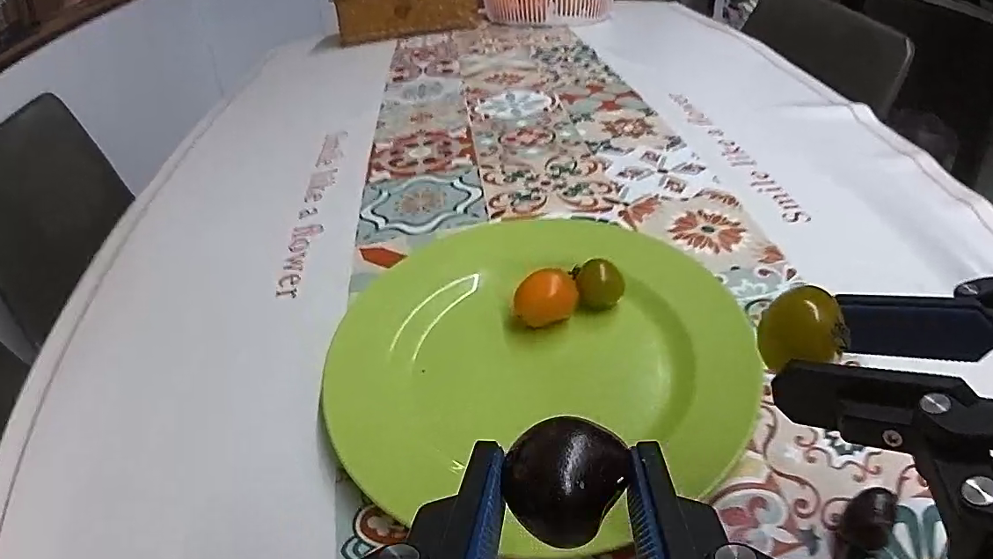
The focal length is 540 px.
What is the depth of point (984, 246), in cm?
37.3
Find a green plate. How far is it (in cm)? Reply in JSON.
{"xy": [432, 366], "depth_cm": 27.4}
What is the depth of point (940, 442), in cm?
8.9
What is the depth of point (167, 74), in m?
1.133
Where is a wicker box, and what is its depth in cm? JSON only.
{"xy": [418, 4], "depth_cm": 79.9}
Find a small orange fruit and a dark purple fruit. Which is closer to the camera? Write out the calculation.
Small orange fruit: pixel (544, 298), depth ~ 28.2 cm
Dark purple fruit: pixel (564, 474), depth ~ 10.7 cm
Compare the depths: 10.7 < 28.2
Answer: dark purple fruit
